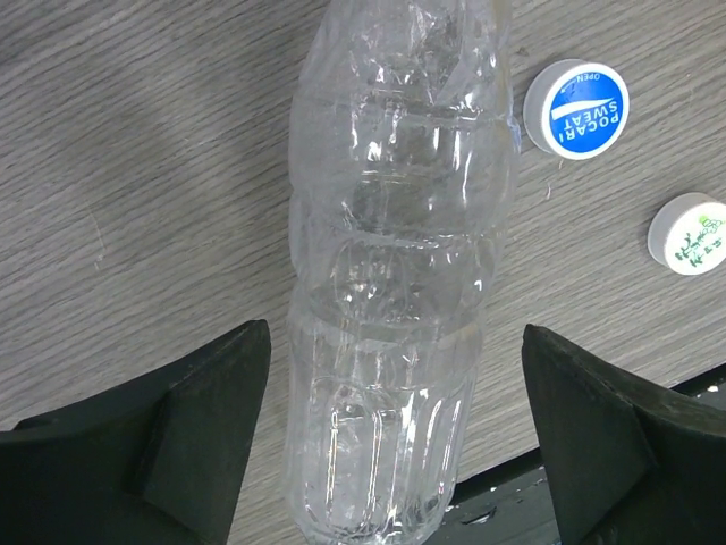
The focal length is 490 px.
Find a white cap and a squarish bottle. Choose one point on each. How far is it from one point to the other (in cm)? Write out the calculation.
White cap: at (577, 95), depth ≈ 14.9 cm
Squarish bottle: at (404, 133), depth ≈ 10.7 cm
Offset across the image ≈ 5.8 cm
Depth offset = 14.9 − 10.7 = 4.2 cm
Straight-line distance = √(offset across the image² + depth offset²) = √(5.8² + 4.2²) = 7.2 cm
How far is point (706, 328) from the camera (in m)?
0.214
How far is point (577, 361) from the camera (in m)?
0.109
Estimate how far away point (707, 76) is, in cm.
16.7
